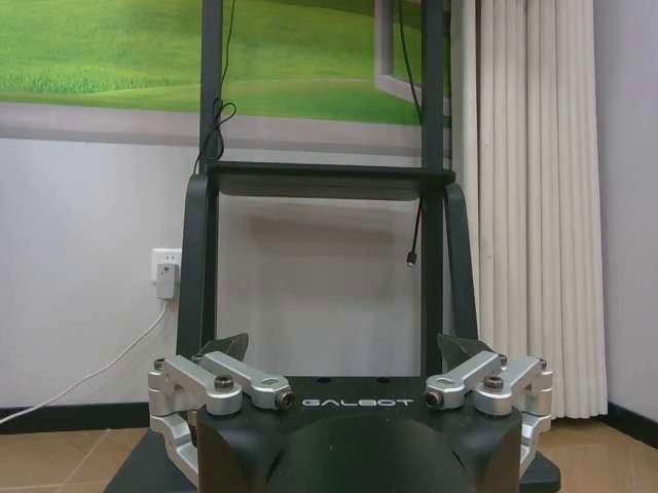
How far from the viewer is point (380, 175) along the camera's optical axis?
757 mm

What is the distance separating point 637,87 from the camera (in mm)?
946

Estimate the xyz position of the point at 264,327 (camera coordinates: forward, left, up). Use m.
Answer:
(1.031, 0.151, -0.198)

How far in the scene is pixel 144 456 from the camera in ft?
2.205

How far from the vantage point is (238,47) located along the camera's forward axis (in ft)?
3.372

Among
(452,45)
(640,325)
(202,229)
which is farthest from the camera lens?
(452,45)

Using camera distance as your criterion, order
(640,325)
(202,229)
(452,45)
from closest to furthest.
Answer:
1. (202,229)
2. (640,325)
3. (452,45)

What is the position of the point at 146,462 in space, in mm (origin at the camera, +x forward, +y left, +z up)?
(653, 290, -349)

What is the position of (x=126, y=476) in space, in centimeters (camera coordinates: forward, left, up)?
(61.5, 30.3, -34.9)

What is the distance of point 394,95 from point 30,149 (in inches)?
36.16

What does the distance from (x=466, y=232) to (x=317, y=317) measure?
44.2 centimetres

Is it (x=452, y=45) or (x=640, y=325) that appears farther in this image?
(x=452, y=45)

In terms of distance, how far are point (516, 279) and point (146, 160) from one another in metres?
0.951

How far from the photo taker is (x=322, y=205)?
3.469 feet

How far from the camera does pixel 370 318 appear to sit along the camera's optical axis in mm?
1073

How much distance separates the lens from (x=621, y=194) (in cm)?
98.6

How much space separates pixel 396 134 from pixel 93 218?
2.629 feet

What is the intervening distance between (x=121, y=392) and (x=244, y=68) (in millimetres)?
868

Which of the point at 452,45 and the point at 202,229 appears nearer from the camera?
the point at 202,229

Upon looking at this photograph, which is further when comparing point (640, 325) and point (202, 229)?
point (640, 325)

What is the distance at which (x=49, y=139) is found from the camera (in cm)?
95.6

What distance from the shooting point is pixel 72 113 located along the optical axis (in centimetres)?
96.4

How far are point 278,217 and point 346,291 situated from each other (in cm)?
26.5
